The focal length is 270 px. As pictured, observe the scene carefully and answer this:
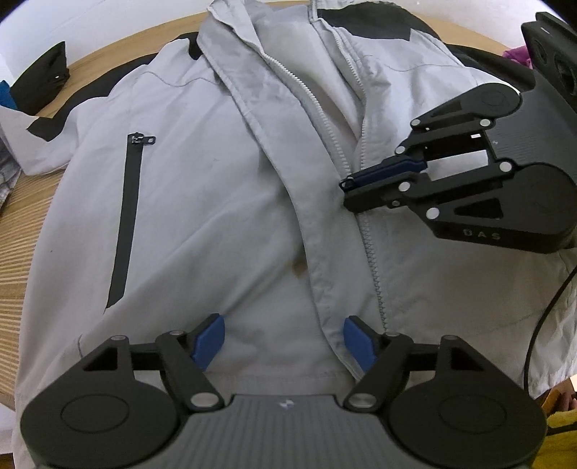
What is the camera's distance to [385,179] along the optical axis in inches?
5.30

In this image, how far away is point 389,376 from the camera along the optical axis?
0.222 feet

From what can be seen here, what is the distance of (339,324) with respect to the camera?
14.5 cm

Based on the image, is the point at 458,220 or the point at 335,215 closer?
the point at 458,220

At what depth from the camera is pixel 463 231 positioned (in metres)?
0.090

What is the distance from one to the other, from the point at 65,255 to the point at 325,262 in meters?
0.195

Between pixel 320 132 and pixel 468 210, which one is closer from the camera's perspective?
pixel 468 210

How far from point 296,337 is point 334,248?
0.056 metres

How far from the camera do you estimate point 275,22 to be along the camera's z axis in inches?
9.62

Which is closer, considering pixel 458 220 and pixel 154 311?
pixel 458 220

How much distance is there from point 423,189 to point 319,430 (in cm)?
10.7

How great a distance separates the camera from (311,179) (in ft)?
0.547

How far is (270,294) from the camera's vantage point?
15.4 cm

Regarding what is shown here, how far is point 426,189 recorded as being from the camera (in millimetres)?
108

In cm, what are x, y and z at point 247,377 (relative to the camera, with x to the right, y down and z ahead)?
(-2.3, 7.1, 14.0)

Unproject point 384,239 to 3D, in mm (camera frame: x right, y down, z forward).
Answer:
(59, -8, 157)

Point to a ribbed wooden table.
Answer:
(22, 231)

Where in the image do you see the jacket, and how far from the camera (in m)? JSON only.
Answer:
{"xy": [202, 202], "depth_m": 0.171}

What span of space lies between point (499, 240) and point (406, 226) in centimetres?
7.8
